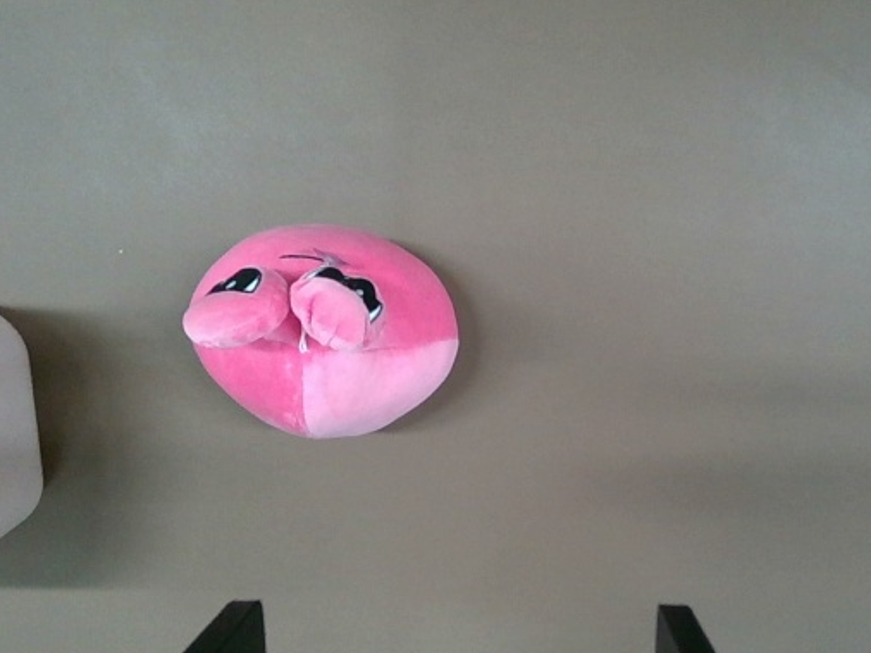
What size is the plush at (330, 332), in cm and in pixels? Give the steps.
Actual size ≈ 15.7 cm
Edge pixels: (242, 244), (408, 410)
Size in the image = √((408 − 242)² + (410 − 244)²) = 235 px
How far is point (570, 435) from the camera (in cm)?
57.8
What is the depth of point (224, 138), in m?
0.52
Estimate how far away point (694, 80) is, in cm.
51.6
